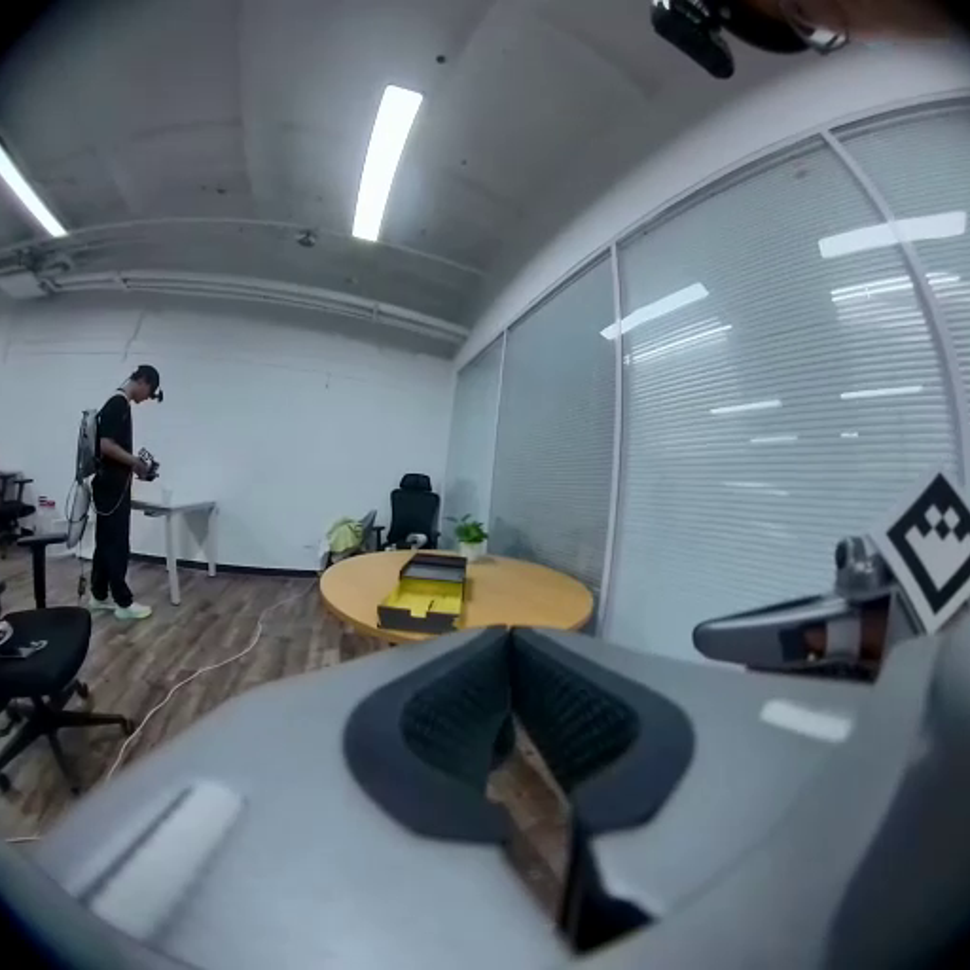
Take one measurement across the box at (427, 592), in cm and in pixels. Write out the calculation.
Real size ≈ 21.6 cm
Endpoints: (395, 589), (465, 597)
Size in the image = √((465 − 395)² + (597 − 589)²) = 70 px
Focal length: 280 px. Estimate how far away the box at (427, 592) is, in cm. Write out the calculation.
Distance = focal length × real size / size in the image = 280 × 21.6 / 70 = 86.4 cm
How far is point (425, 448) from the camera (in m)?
3.140
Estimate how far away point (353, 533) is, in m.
2.318
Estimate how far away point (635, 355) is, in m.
1.062
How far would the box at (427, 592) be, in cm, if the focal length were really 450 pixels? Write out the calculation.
Distance = focal length × real size / size in the image = 450 × 21.6 / 70 = 138.9 cm
